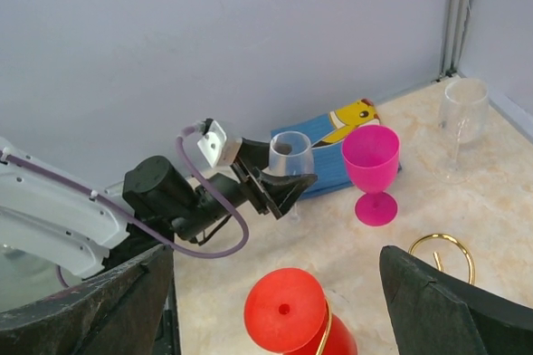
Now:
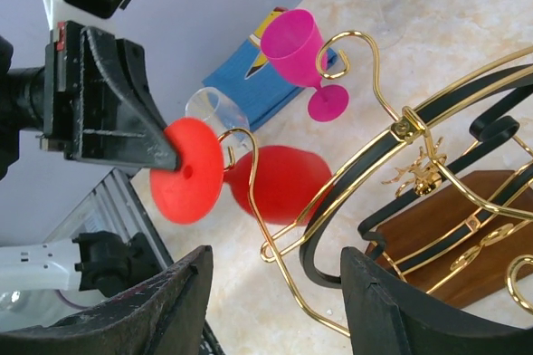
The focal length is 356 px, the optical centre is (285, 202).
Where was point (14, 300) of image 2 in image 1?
[10, 247]
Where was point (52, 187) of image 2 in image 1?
[96, 164]
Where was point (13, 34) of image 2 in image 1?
[134, 35]
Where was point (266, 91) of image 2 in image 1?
[325, 170]
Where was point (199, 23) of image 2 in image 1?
[292, 82]
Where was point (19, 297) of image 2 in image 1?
[18, 246]
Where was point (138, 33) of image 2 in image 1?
[236, 71]
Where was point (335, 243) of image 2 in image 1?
hidden
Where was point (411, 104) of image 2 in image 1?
[450, 248]
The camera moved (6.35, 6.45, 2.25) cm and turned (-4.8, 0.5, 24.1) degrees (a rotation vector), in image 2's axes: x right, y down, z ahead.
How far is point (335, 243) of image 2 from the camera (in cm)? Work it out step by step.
In image 1: hidden, so can't triangulate
Estimated depth ≈ 51.5 cm
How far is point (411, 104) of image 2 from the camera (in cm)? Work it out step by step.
In image 1: (450, 248)
Lens distortion: small
Corrected for the turn = (450, 248) rotated by (4.8, -0.5, -24.1) degrees = (445, 148)
Parallax in y = 148 - 104 = 44 px
Pixels from centre = 148 - 202 = -54 px
Depth = (focal length · move down - pixels from centre · move ahead) / parallax = (356 · 6.45 - (-54) · 2.25) / 44 = (2296.2 - (-121.5)) / 44 = 2417.7 / 44 = 54.9 cm
